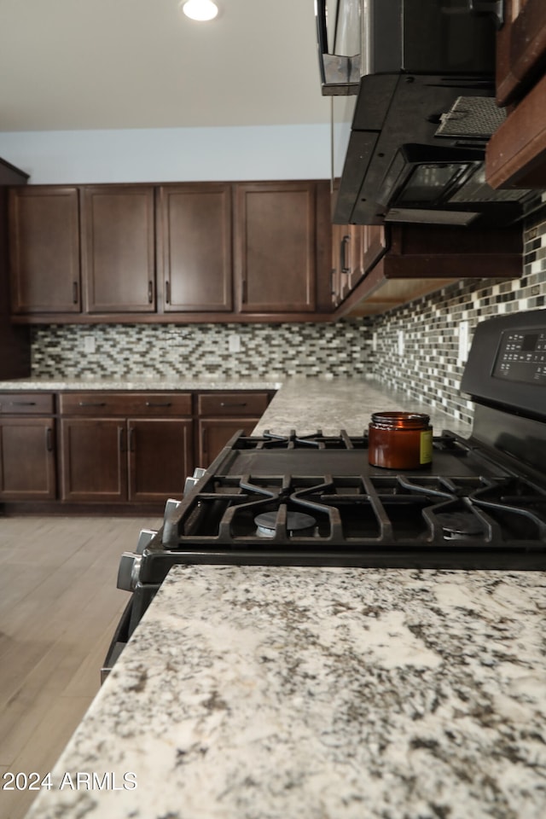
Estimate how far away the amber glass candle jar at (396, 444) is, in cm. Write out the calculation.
Opposite edges: (368, 440), (432, 440)
Physical span ≈ 11.5 cm
Span in pixels = 432 − 368 = 64 px
Focal length ≈ 590 px
Depth = focal length × physical span / span in pixels = 590 × 11.5 / 64 = 106.0 cm
